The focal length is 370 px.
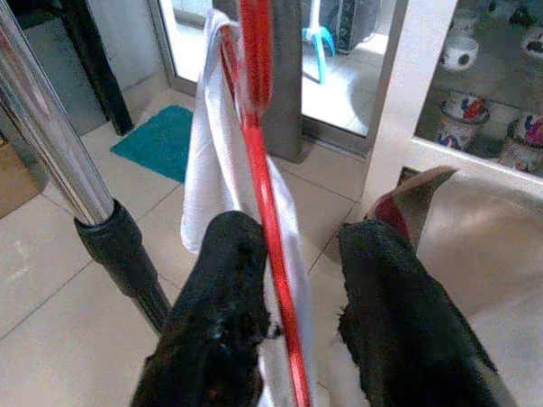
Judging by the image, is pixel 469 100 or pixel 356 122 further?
pixel 356 122

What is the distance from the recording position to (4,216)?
1.187 metres

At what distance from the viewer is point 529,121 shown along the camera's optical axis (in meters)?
0.659

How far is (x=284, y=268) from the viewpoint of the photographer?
3.55 inches

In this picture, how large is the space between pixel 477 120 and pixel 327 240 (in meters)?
0.500

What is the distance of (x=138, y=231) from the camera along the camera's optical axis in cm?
22.6

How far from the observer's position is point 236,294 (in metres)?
0.067

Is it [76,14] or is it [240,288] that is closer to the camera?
[240,288]

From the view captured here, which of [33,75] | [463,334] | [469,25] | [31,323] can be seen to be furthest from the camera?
[31,323]

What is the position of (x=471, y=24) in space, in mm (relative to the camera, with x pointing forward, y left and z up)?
(573, -315, 282)

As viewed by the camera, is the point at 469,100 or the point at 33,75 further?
the point at 469,100

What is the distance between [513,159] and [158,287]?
709 millimetres

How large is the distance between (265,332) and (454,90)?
0.720 meters

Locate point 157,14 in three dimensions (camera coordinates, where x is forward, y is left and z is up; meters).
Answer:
(1.385, 0.435, 0.717)

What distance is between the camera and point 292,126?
3.607ft

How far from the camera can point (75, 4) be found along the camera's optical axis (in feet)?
3.640

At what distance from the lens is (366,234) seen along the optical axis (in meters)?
0.087

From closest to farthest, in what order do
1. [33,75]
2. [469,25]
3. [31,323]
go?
1. [33,75]
2. [469,25]
3. [31,323]

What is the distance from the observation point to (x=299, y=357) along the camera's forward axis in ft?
0.319

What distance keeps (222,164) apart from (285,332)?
0.051m

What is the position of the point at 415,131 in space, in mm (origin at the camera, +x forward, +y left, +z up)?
(640, -251, 125)

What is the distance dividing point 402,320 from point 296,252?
0.051 metres

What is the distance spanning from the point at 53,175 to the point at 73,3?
121.8 centimetres
